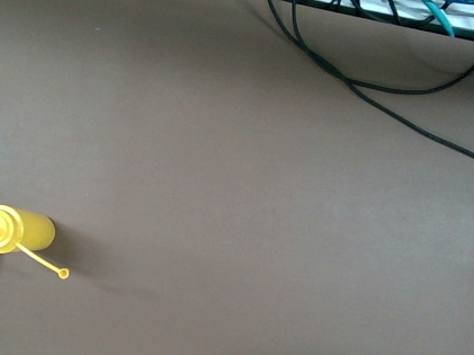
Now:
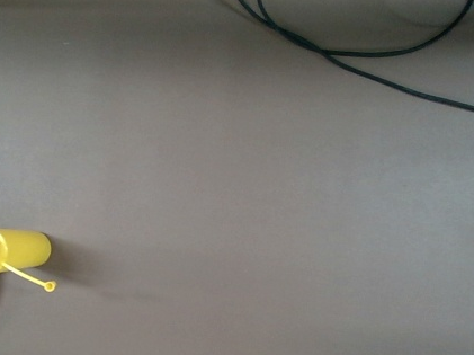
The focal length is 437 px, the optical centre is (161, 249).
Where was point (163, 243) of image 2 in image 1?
[169, 243]
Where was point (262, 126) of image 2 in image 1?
[280, 142]
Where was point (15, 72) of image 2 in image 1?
[40, 50]
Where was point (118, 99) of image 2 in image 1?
[143, 94]
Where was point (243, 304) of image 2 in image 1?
[240, 313]
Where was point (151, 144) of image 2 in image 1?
[170, 144]
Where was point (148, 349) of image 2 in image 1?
[140, 347]
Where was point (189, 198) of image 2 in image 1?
[201, 202]
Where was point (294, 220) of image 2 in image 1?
[298, 237]
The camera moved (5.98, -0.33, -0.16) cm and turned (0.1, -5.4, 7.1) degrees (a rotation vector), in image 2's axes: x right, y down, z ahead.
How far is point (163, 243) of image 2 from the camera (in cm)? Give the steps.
In image 1: (169, 243)
Lens distortion: small
With the camera's turn undone = (169, 243) rotated by (-0.1, 5.4, -7.1) degrees = (210, 240)
Shift in x = 210 - 163 = 47 px
Pixels from centre = 210 - 161 = 49 px
Depth = (focal length * move right - pixels from centre * move ahead) / shift = (437 * 5.98 - 49 * (-0.16)) / 47 = (2613.26 - (-7.84)) / 47 = 2621.1 / 47 = 55.8 cm
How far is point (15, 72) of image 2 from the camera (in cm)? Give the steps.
In image 1: (40, 50)
Lens distortion: small
With the camera's turn undone = (40, 50) rotated by (-0.1, 5.4, -7.1) degrees = (60, 69)
Shift in x = 60 - 15 = 45 px
Pixels from centre = 60 - 161 = -101 px
Depth = (focal length * move right - pixels from centre * move ahead) / shift = (437 * 5.98 - (-101) * (-0.16)) / 45 = (2613.26 - 16.16) / 45 = 2597.1 / 45 = 57.7 cm
